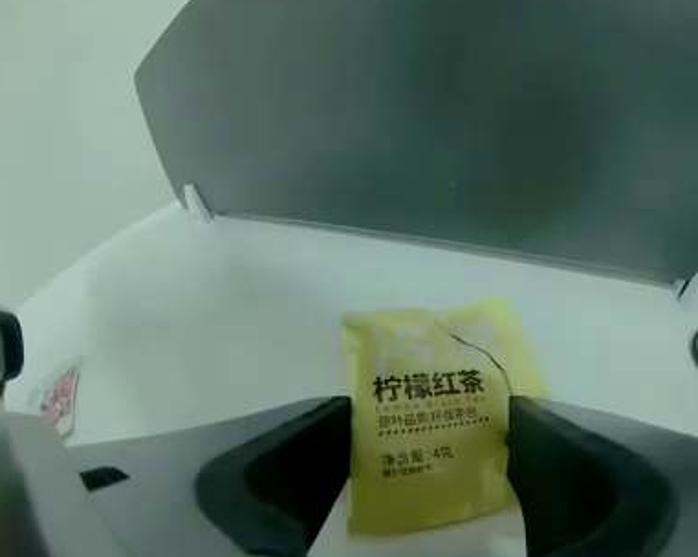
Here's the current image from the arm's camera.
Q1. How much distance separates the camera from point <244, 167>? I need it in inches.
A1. 11.1 inches

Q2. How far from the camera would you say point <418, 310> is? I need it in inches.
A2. 6.0 inches

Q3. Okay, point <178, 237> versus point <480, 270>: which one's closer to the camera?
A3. point <480, 270>

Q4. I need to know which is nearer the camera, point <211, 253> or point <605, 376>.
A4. point <605, 376>

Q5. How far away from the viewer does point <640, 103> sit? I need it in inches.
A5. 2.4 inches

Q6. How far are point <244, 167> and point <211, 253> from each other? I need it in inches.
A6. 3.8 inches

